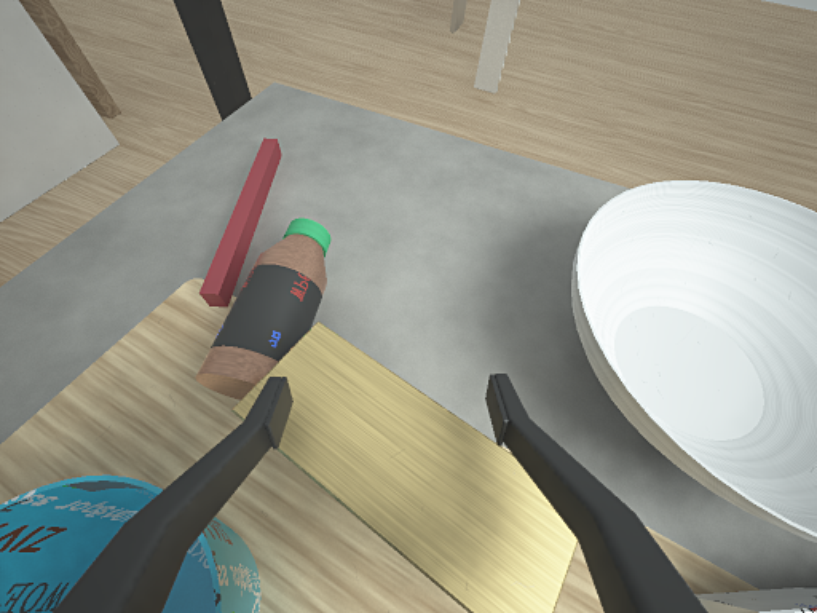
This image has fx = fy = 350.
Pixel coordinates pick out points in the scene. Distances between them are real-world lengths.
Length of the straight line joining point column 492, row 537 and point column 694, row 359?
8.4 inches

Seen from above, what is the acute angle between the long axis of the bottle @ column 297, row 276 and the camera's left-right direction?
80 deg

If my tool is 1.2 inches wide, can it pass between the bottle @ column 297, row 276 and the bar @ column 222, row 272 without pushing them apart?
no

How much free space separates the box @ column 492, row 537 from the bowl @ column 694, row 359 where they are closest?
2.1 inches

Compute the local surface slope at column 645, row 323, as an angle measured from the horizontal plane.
0 deg

